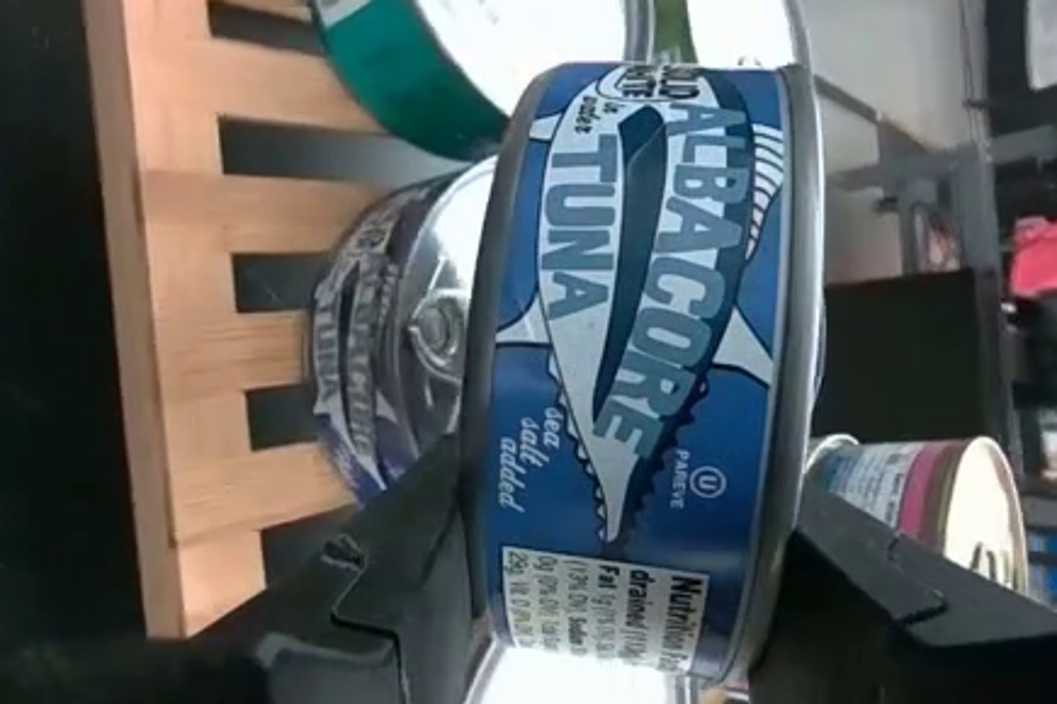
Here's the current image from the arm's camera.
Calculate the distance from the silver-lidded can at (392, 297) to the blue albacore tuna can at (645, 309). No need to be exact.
roughly 7 cm
